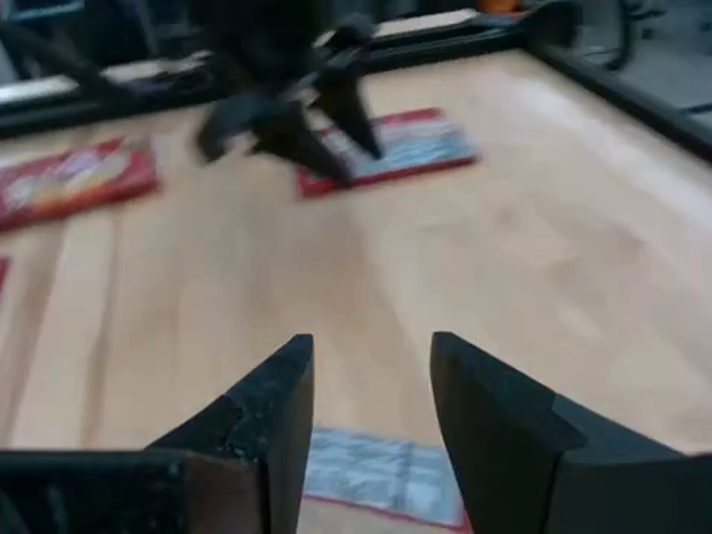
**Question:** Say the depth of the label-side bag at pixel (383, 475).
**Answer:** 22 centimetres

**Question:** From the camera, how far is the surface at (411, 77)?
**Answer:** 57 centimetres

**Question:** Give me the depth of the surface at (343, 241).
**Answer:** 36 centimetres

**Question:** Say whether the surface at (239, 57) sits closer to the lens than the surface at (27, 223) does. True or false?
**Answer:** True

**Question:** Depth of the surface at (424, 487) from the viewer?
**Answer:** 22 centimetres

**Question:** what is distance of the surface at (709, 246) to the camera
**Answer:** 34 centimetres

**Question:** What's the spatial distance between the surface at (27, 223) and the surface at (709, 246)?
**Answer:** 52 centimetres

**Question:** Tell me how far into the scene the surface at (358, 82) sits, measured from the camera.
**Answer:** 36 centimetres

